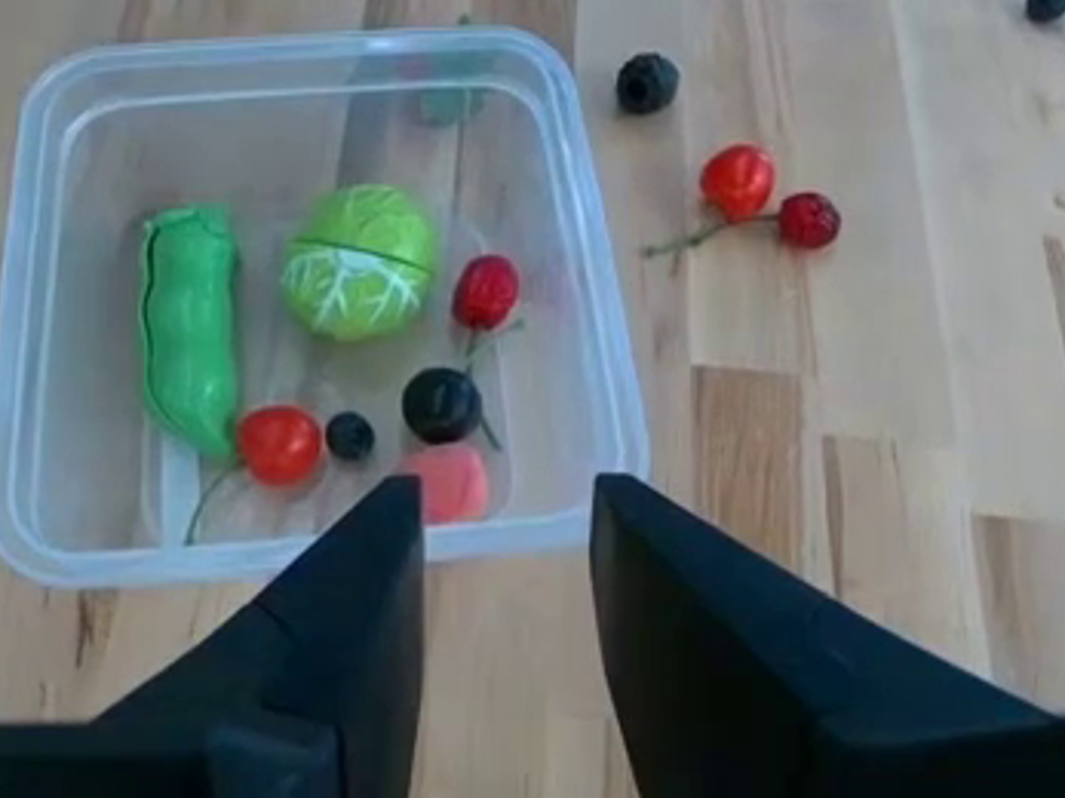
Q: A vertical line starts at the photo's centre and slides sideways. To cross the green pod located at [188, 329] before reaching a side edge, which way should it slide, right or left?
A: left
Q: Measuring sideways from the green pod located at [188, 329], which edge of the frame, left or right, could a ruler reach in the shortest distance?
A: left
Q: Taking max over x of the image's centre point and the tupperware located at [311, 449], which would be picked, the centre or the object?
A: the centre
